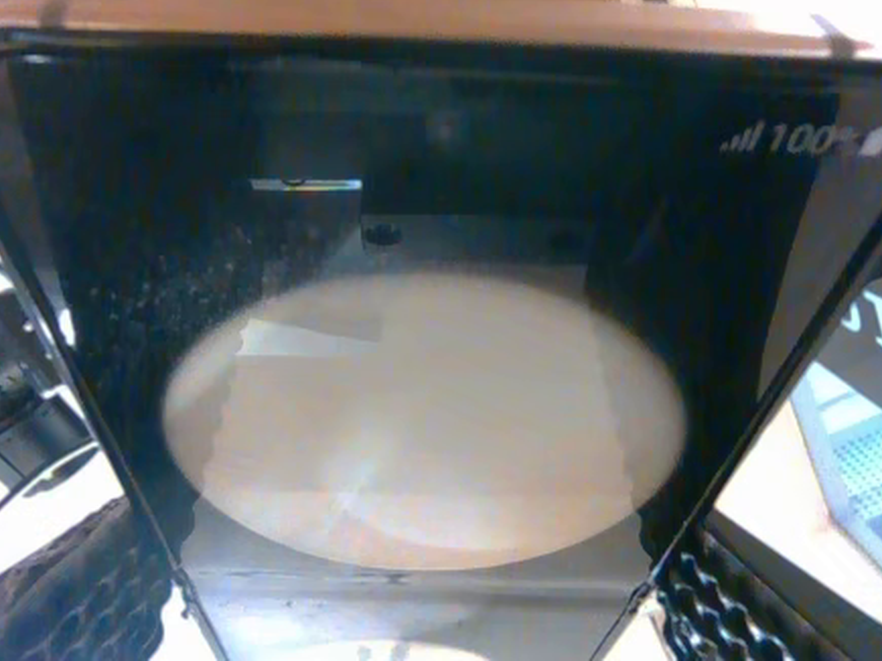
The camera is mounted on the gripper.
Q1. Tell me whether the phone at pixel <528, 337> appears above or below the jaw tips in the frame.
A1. Above.

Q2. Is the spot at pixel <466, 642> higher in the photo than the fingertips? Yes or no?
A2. No.

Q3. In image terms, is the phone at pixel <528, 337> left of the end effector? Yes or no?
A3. No.

